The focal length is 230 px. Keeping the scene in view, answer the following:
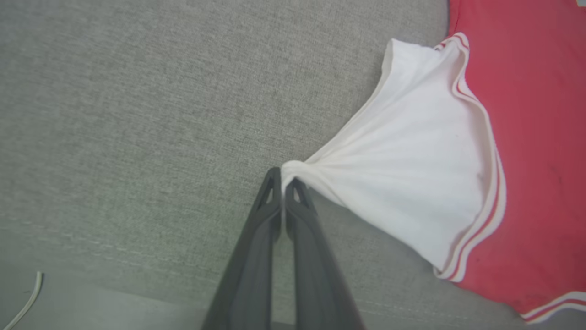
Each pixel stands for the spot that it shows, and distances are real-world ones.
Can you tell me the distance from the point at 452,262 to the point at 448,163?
61 mm

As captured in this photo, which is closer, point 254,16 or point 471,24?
point 254,16

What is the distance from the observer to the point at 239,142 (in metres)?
0.12

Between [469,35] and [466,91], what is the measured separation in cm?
5.2

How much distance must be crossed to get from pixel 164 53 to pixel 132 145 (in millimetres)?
52

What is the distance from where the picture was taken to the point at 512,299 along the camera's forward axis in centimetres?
14.0

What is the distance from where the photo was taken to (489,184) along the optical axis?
0.14 m

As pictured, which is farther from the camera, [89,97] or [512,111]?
[512,111]

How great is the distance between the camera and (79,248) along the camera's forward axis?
3.90 inches

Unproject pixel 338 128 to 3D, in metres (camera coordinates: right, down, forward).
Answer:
(0.027, -0.017, 0.126)

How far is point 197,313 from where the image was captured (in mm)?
105

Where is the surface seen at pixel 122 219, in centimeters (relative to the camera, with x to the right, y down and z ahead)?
(-7.9, 2.9, 10.3)

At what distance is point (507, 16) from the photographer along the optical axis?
16.9cm

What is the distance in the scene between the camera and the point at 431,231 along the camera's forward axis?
12.8 cm

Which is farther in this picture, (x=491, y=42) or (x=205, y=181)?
(x=491, y=42)

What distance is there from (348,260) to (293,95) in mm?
98

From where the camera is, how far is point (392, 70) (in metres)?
0.13

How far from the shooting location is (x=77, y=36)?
0.373ft

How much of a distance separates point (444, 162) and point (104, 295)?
19.4 cm

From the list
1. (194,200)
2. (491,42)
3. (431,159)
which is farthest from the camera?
(491,42)

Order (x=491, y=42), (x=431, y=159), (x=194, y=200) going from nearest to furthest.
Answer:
1. (x=194, y=200)
2. (x=431, y=159)
3. (x=491, y=42)

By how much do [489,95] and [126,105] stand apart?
0.23m

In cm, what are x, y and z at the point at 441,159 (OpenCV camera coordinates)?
(9.1, 0.1, 13.3)
